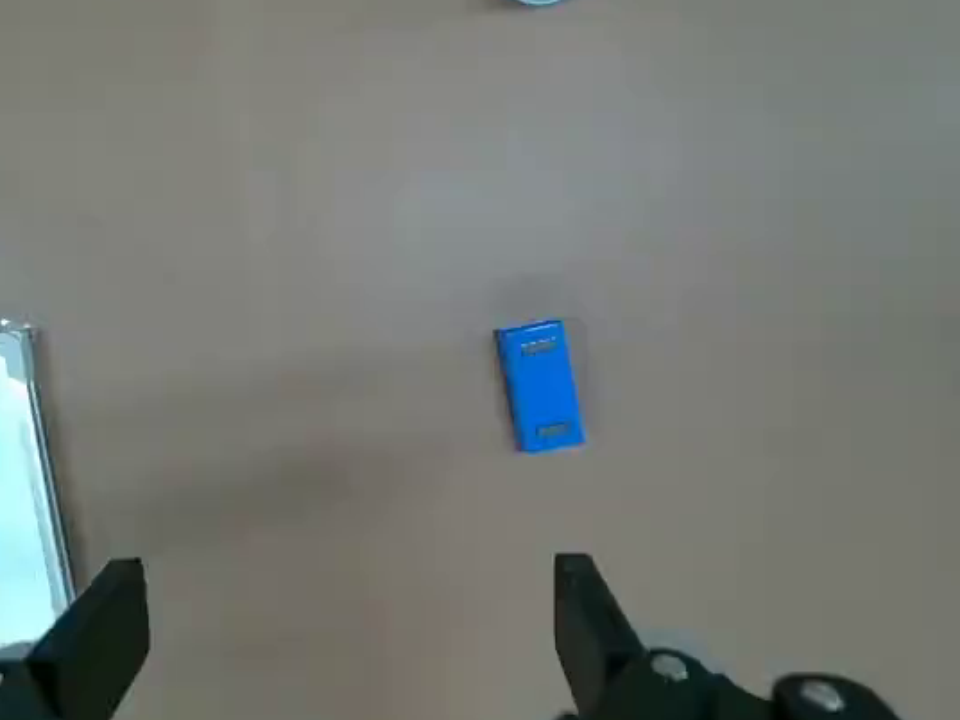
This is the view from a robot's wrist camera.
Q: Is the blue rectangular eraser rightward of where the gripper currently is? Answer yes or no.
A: Yes
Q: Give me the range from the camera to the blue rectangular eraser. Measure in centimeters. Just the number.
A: 58.5
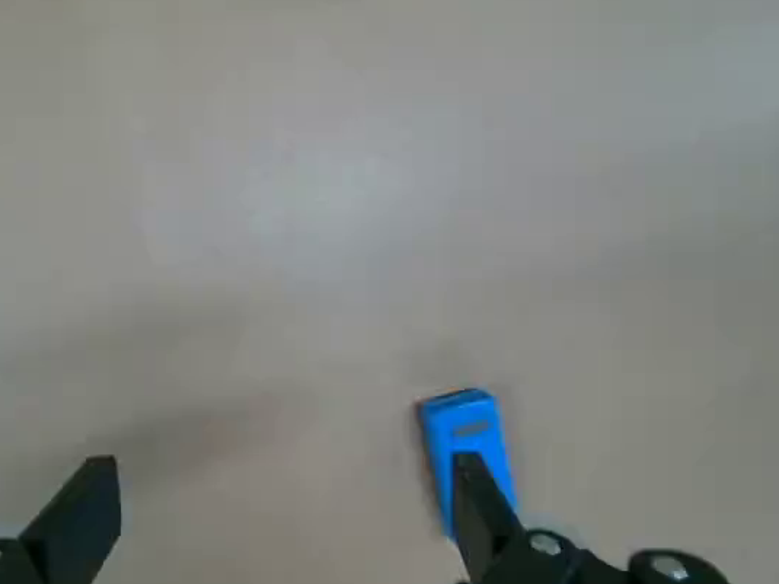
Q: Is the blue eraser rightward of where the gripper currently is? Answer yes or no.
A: Yes
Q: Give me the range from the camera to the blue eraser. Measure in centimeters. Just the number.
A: 42.2
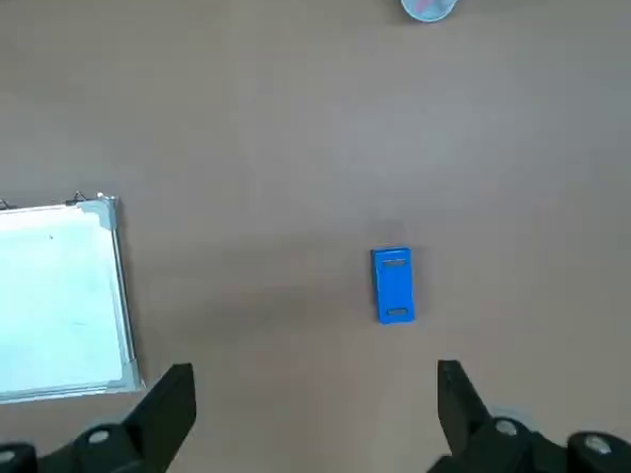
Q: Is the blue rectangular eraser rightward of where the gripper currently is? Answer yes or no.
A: Yes
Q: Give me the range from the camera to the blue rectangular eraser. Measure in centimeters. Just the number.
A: 59.5
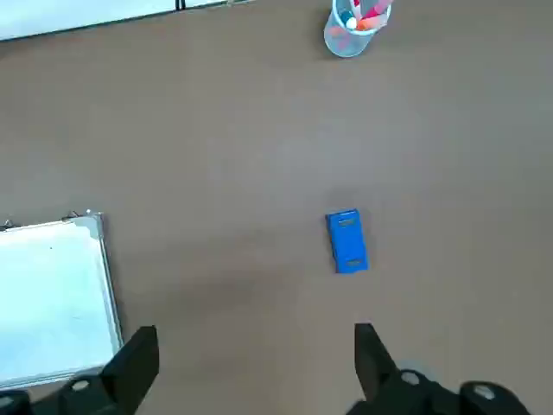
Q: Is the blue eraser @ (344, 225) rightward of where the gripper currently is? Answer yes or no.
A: Yes
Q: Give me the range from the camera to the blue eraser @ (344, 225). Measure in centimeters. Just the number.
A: 58.5
